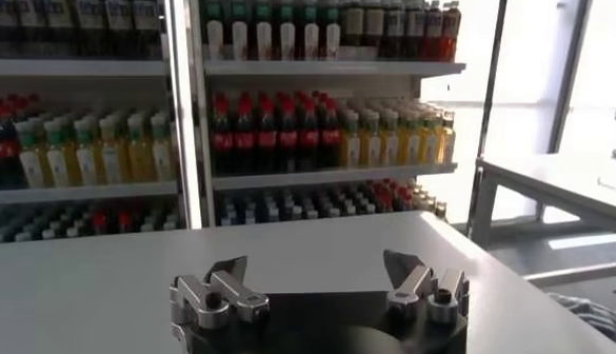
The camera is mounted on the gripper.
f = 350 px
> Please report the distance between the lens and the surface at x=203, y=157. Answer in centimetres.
about 104.9 cm
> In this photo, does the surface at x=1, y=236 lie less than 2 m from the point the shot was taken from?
yes
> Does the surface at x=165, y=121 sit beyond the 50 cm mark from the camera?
yes
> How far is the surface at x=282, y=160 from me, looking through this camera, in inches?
about 46.4 in
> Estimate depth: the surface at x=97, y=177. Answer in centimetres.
about 105.7 cm
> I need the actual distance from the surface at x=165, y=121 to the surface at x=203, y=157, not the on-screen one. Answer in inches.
about 6.7 in
